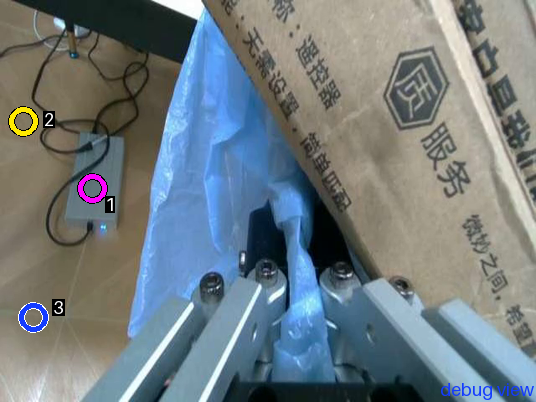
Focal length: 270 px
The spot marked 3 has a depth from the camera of 68.9 centimeters.
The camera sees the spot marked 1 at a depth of 83.6 centimeters.
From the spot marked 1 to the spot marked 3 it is 29.9 centimeters.
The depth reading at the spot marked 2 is 88.1 centimeters.
